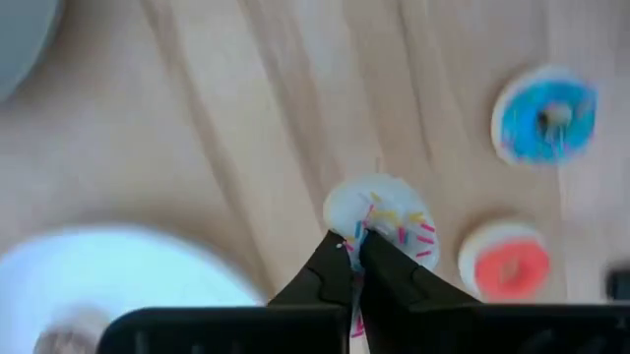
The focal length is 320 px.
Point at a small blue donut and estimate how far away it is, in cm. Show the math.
Pixel: (543, 116)
Edges: (493, 115), (595, 115)
Size in pixels = 595 - 493 = 102 px
True size ≈ 5.3 cm
Depth = focal length * true size / size in pixels = 320 * 5.3 / 102 = 16.6 cm
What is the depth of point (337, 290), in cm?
6.3
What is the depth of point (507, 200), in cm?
19.4
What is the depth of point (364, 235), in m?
0.10
